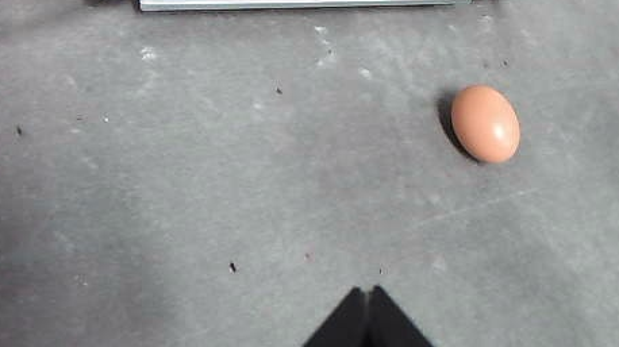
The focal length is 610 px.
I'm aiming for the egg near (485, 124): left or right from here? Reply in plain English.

Confirmed: right.

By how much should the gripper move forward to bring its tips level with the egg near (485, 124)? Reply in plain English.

Close to 30.5 centimeters.

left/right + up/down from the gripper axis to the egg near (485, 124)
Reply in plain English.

The gripper should go 8.1 centimeters right and 5.9 centimeters down.

